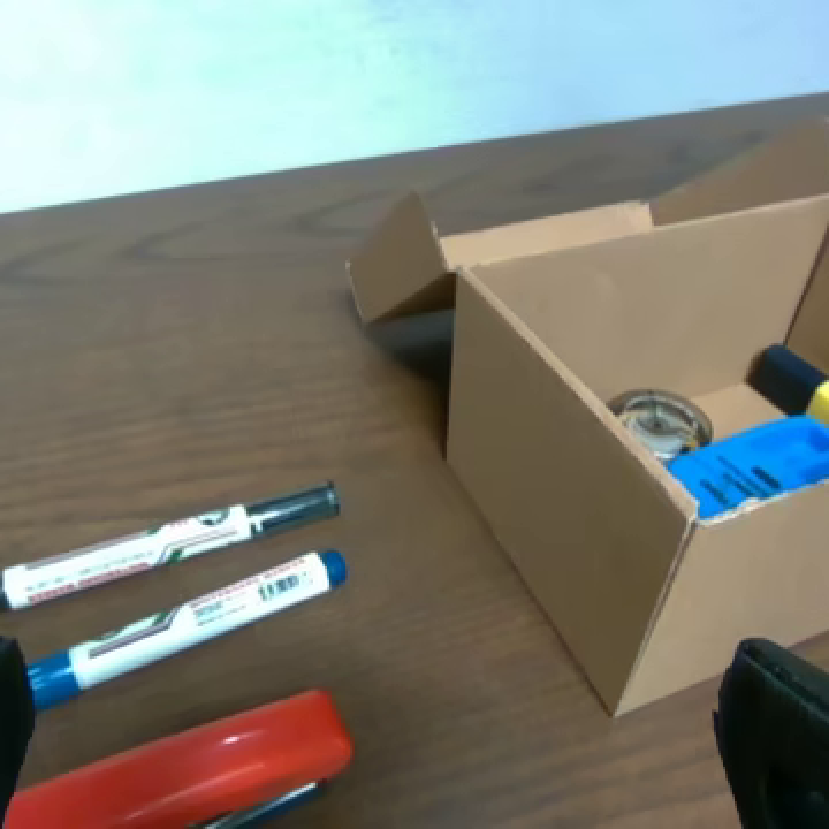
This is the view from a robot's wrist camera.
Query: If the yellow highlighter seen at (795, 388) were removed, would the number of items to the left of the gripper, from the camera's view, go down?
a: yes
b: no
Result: b
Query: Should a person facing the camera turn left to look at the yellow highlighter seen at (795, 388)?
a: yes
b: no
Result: a
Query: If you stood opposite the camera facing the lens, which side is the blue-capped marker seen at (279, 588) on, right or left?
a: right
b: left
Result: a
